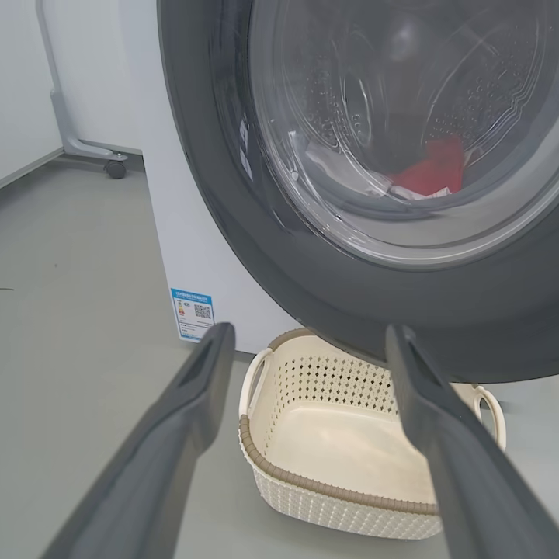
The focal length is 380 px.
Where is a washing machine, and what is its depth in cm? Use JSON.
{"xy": [170, 234], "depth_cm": 52.6}
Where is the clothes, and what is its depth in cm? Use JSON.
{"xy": [434, 166], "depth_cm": 45.9}
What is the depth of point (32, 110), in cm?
100.3
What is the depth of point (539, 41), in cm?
34.6
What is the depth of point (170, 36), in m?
0.34
